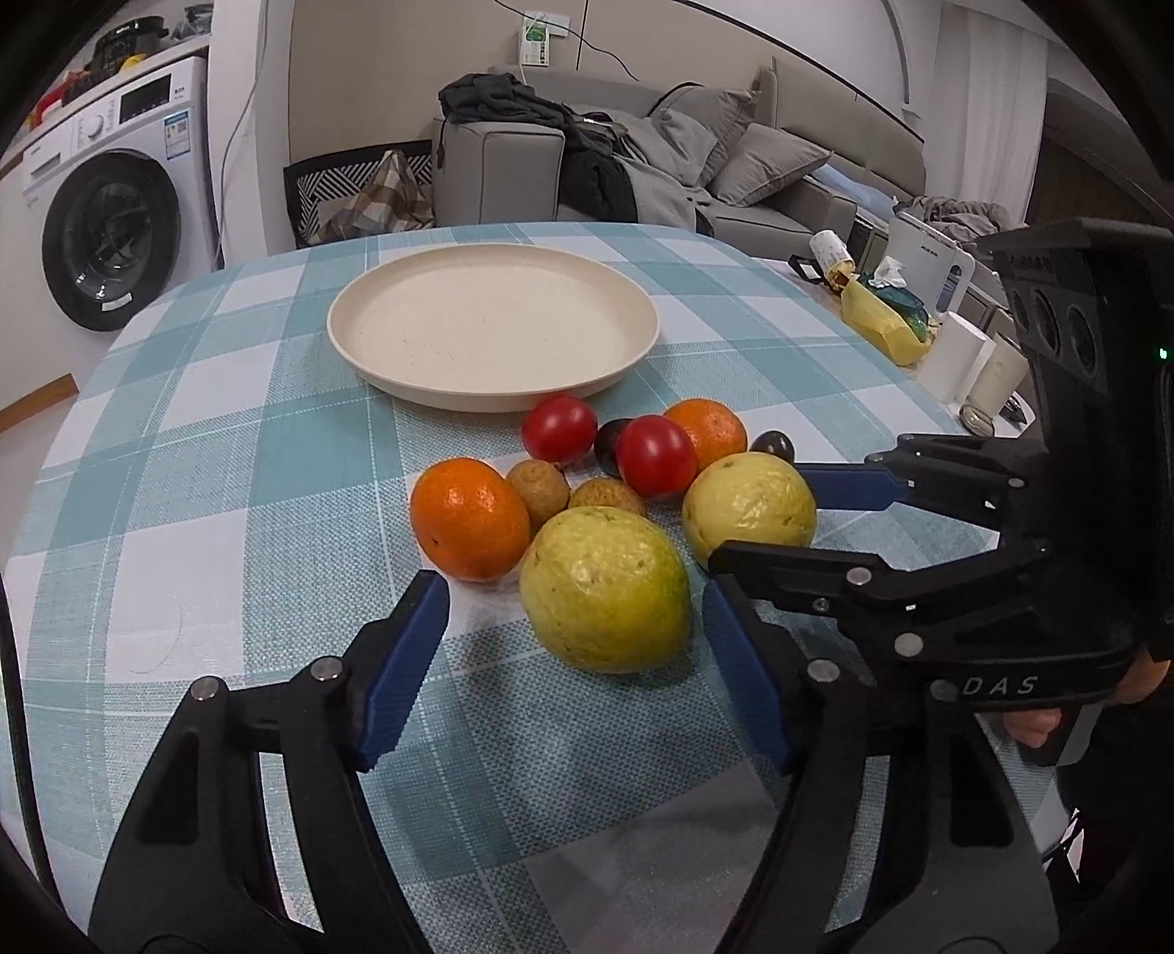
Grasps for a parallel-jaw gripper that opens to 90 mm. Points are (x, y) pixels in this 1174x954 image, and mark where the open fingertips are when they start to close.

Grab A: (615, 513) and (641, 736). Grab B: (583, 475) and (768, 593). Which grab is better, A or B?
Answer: A

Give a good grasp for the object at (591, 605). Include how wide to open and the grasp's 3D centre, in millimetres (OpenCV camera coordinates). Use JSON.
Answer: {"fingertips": [[492, 569], [712, 652]], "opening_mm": 73, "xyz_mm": [8, 47, 131]}

